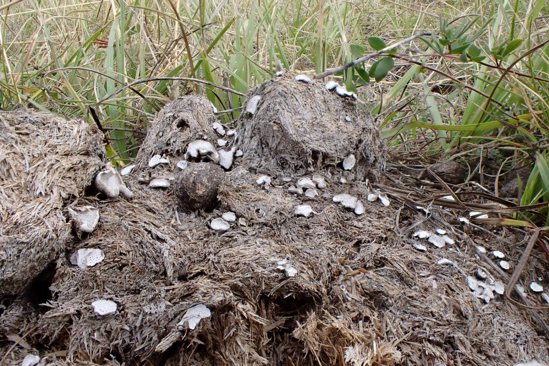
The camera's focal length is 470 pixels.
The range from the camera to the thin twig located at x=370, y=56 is 0.19 metres.
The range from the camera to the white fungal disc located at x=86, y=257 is 0.14 metres.
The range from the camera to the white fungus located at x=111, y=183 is 0.15 metres.
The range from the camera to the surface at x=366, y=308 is 0.14 metres.
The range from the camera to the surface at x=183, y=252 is 0.15 metres.
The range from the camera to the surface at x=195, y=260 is 0.14 metres.
